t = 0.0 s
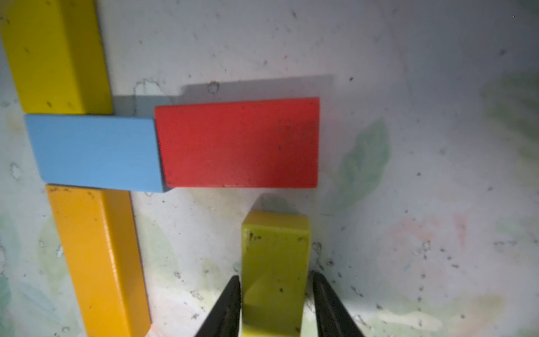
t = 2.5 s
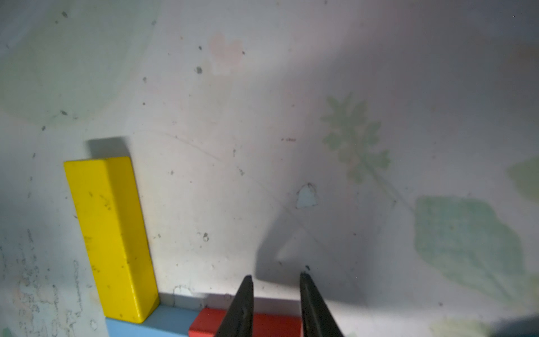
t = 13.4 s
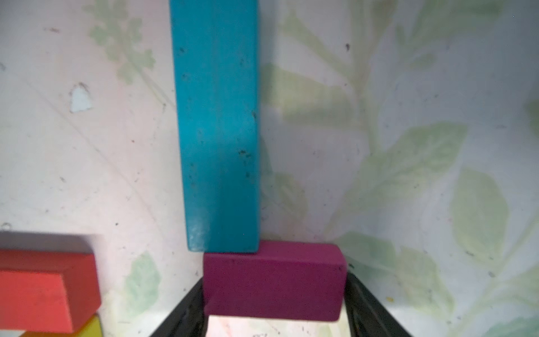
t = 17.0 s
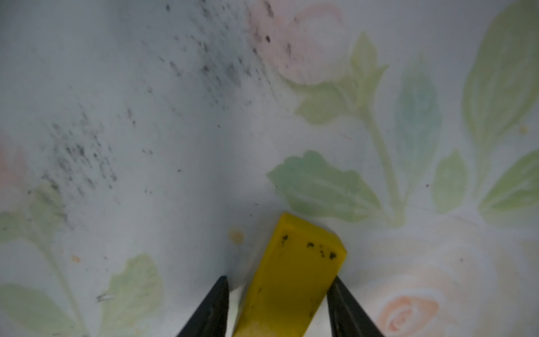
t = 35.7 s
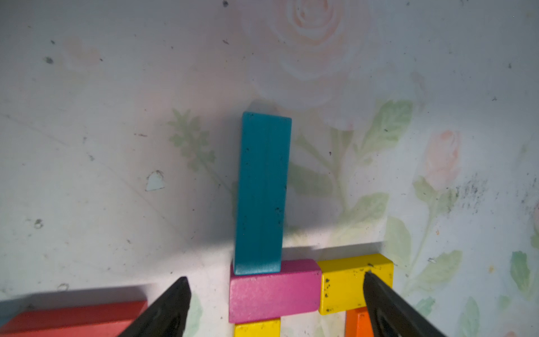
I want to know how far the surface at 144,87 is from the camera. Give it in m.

0.106 m

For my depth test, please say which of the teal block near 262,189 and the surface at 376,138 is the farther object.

the surface at 376,138

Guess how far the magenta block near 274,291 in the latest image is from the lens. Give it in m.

0.120 m

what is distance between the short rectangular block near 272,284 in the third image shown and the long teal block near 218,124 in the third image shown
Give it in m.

0.063 m

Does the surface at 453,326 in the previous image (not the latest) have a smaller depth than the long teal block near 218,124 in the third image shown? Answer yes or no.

no

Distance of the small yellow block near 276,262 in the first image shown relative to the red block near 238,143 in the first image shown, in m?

0.047 m

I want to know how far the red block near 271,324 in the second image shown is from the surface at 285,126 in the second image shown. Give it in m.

0.094 m

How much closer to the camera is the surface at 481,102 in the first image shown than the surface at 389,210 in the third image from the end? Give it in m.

0.021 m

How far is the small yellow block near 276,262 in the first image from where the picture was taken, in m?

0.077 m

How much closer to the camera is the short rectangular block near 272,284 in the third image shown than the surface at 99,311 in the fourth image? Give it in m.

0.026 m

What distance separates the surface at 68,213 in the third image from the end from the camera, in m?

0.091 m

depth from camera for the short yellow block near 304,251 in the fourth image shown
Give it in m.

0.079 m

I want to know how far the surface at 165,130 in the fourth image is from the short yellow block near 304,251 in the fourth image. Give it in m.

0.079 m

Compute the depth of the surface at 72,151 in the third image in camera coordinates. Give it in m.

0.085 m

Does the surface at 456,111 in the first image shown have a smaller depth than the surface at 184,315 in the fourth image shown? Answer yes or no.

yes

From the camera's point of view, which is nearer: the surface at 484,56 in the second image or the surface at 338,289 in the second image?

the surface at 484,56 in the second image

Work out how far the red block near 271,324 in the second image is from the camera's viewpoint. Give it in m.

0.099 m

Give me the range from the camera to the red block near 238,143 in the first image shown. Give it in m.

0.067 m

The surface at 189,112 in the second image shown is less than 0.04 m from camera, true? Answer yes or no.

no

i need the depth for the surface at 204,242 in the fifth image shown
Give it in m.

0.121 m

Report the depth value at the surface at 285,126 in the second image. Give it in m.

0.084 m

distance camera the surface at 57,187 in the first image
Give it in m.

0.085 m

